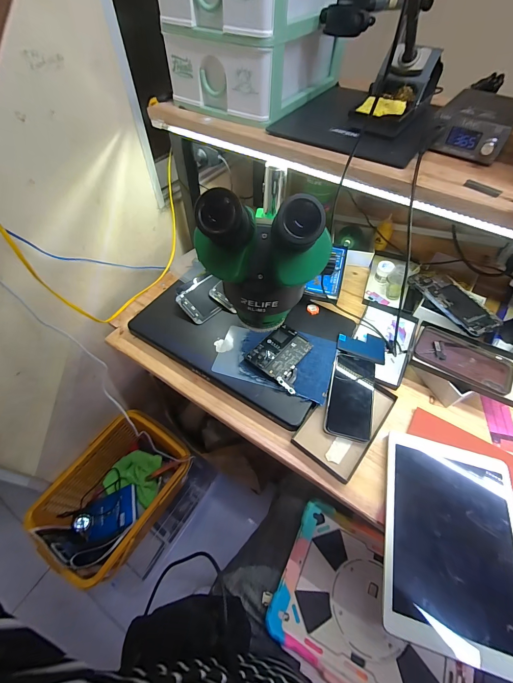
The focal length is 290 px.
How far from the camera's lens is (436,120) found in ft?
1.166

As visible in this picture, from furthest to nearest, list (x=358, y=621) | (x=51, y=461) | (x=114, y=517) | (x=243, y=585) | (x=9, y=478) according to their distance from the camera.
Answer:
(x=114, y=517)
(x=51, y=461)
(x=9, y=478)
(x=243, y=585)
(x=358, y=621)

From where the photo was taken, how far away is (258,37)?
13.76 inches

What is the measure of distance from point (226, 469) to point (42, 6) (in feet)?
2.830

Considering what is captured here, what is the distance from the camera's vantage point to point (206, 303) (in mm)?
578

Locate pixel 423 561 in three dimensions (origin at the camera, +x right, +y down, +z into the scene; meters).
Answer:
(0.204, 0.269, 0.359)

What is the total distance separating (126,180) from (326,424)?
1.845 feet

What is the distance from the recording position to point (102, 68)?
16.92 inches

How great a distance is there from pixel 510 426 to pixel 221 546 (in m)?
0.769

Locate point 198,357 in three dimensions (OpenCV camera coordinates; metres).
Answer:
(-0.104, 0.029, 0.528)

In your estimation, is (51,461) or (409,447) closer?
(409,447)

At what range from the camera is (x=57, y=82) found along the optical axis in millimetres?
395

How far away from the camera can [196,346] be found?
0.544 meters

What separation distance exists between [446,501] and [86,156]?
0.746 m

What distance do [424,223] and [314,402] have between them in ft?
1.600

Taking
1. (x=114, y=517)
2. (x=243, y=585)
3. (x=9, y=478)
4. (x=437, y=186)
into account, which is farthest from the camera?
(x=114, y=517)

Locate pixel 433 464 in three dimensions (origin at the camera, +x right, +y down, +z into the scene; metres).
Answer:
(0.258, 0.179, 0.427)

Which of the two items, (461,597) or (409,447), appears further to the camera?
(409,447)

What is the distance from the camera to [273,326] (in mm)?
415

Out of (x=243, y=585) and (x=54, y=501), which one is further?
(x=54, y=501)

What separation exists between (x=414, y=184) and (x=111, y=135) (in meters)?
0.475

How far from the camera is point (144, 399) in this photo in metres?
0.857

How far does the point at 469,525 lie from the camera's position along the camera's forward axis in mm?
379
